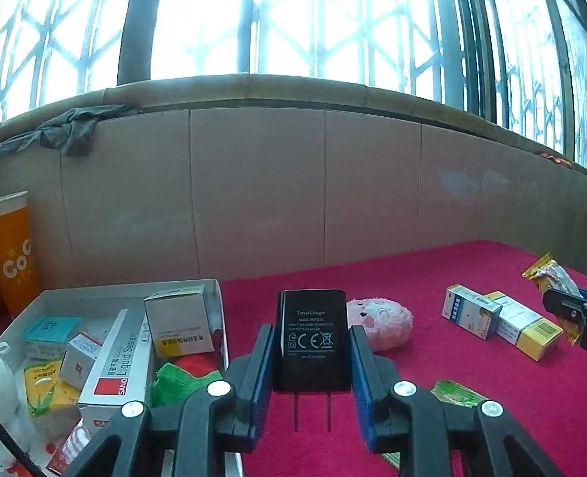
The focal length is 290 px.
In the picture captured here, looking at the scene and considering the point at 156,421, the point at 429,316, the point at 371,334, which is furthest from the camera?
the point at 429,316

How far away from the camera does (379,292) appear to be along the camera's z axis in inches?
14.79

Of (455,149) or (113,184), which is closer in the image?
(113,184)

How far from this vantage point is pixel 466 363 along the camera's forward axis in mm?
224

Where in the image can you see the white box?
(215,296)

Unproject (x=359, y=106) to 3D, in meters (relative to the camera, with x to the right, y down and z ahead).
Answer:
(0.111, -0.232, 0.471)

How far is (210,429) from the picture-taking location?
0.06m

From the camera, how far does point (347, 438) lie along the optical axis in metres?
0.17

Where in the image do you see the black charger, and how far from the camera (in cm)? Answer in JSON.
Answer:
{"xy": [312, 339], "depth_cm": 10.7}

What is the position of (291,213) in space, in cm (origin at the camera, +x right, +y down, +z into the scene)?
(-0.3, -3.7, 43.4)

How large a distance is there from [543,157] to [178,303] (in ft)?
3.38

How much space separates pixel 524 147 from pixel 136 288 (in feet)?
3.33

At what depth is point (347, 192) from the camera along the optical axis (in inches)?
17.93

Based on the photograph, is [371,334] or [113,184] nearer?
[371,334]

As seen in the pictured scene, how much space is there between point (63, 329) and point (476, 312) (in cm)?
43.4

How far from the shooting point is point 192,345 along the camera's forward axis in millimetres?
215

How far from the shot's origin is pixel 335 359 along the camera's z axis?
103 mm

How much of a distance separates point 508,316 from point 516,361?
5.8cm

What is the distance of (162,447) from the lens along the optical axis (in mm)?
62
